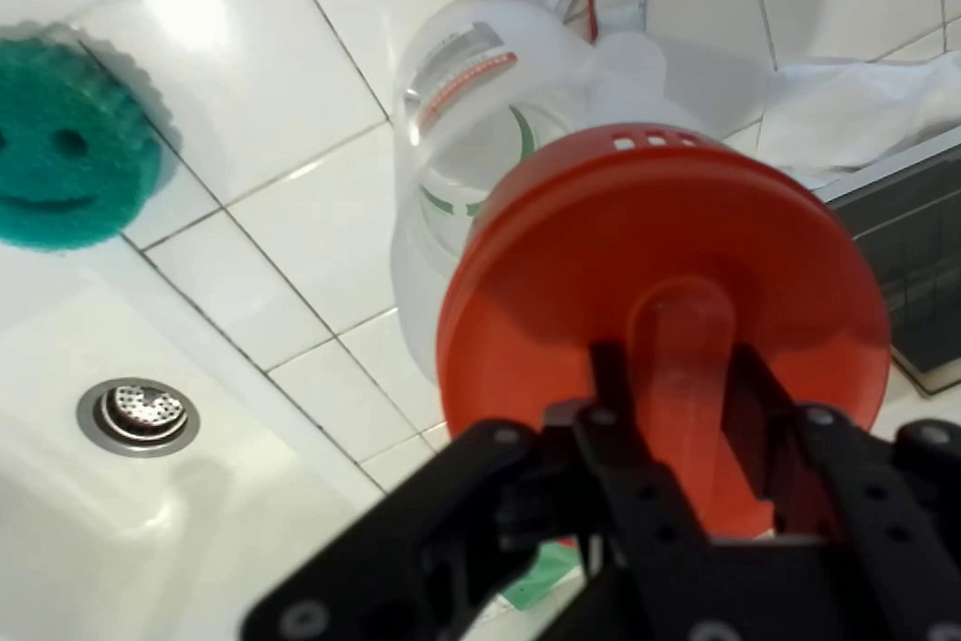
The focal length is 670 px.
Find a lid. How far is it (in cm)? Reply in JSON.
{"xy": [651, 246], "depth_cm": 15.3}
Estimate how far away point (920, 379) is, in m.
0.318
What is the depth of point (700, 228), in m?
0.152
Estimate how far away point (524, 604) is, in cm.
65.8
